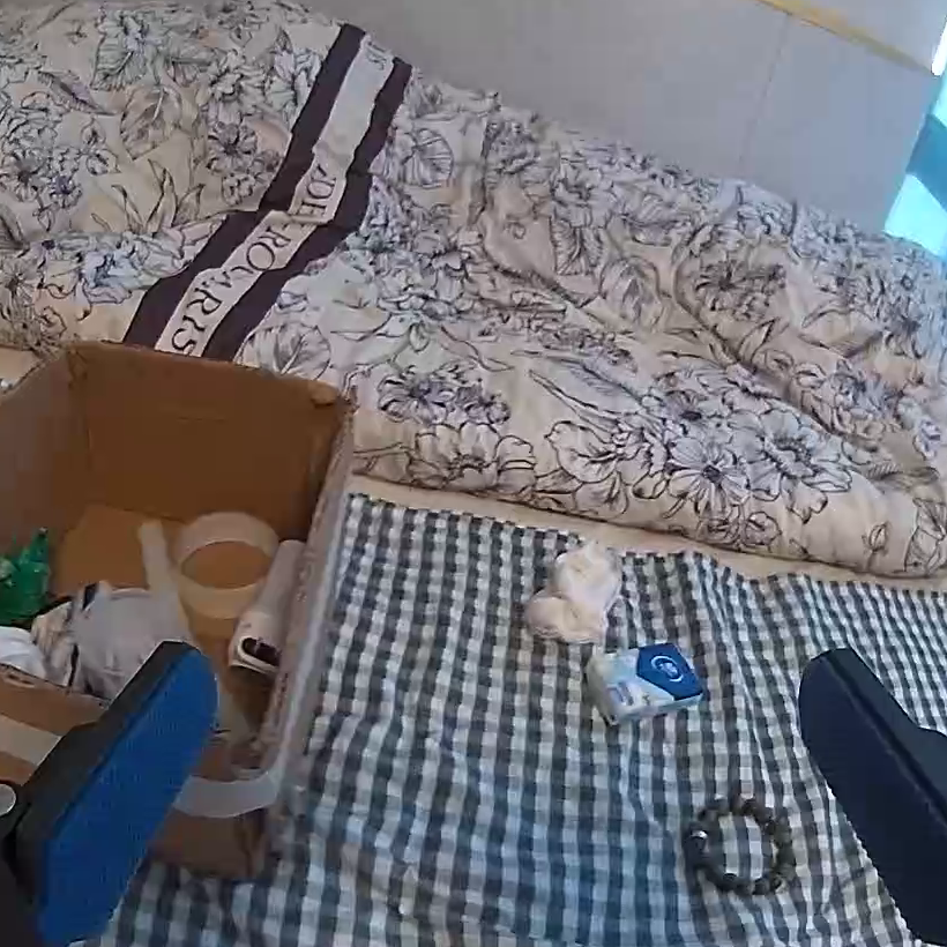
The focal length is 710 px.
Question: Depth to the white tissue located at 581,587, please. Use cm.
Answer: 50.7 cm

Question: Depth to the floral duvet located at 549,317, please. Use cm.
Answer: 78.2 cm

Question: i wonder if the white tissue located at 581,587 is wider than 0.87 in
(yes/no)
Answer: yes

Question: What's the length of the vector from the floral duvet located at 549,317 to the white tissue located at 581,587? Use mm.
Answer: 370 mm

